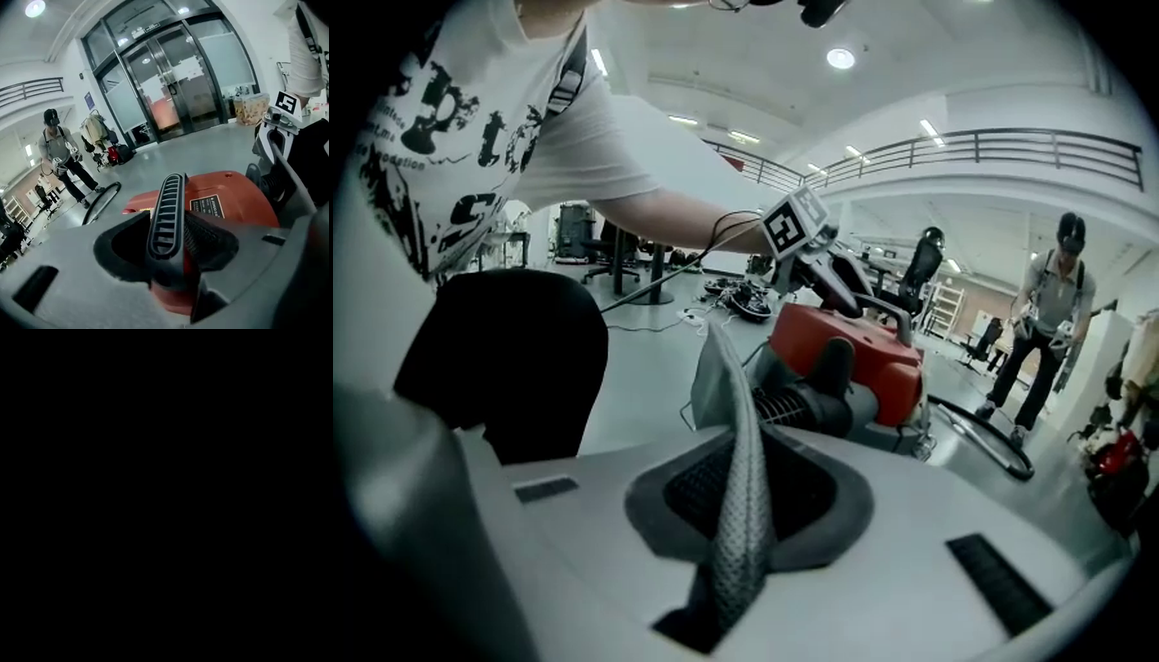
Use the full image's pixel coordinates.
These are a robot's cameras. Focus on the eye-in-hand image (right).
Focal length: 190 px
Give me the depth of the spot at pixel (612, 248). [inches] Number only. 67.1
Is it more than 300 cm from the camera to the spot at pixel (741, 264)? yes
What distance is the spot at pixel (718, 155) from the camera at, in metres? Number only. 3.234
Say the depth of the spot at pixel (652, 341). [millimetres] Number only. 946
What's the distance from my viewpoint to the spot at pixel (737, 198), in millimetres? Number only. 3932
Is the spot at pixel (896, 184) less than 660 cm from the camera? yes
